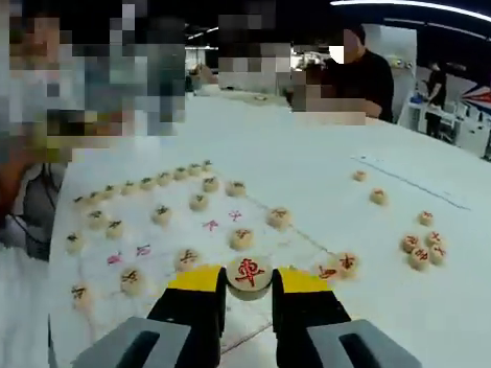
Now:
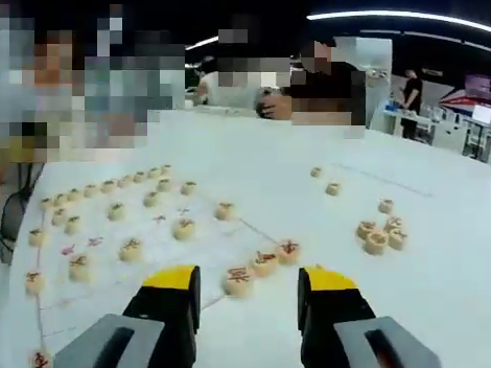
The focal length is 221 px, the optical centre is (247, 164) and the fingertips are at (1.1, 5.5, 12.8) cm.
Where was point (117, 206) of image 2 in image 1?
[162, 210]
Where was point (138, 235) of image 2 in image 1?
[192, 245]
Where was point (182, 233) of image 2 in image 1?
[239, 243]
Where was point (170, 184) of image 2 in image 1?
[216, 184]
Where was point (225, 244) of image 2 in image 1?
[283, 255]
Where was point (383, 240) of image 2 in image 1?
[426, 256]
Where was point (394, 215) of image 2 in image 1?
[434, 230]
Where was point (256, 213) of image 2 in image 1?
[309, 219]
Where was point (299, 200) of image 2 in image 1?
[345, 206]
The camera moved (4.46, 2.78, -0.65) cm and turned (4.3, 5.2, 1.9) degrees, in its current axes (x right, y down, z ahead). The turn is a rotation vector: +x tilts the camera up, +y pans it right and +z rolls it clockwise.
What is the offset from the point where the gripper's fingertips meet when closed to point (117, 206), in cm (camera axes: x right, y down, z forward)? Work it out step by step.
In image 1: (162, 210)
Lens distortion: too large to triangulate
Depth by eye ≈ 24.9 cm
Right of the camera ≈ -17.0 cm
Down from the camera ≈ 5.4 cm
From the fingertips = (right, down, depth) − fingertips = (-17.0, 5.4, 24.9) − (1.1, 5.5, 12.8) = (-18.1, -0.1, 12.1) cm
Between the fingers? no
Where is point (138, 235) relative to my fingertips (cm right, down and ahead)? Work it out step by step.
In image 1: (192, 245)
Lens distortion: too large to triangulate
Depth by eye ≈ 21.5 cm
Right of the camera ≈ -12.2 cm
Down from the camera ≈ 7.9 cm
From the fingertips = (right, down, depth) − fingertips = (-12.2, 7.9, 21.5) − (1.1, 5.5, 12.8) = (-13.3, 2.4, 8.7) cm
Between the fingers? no
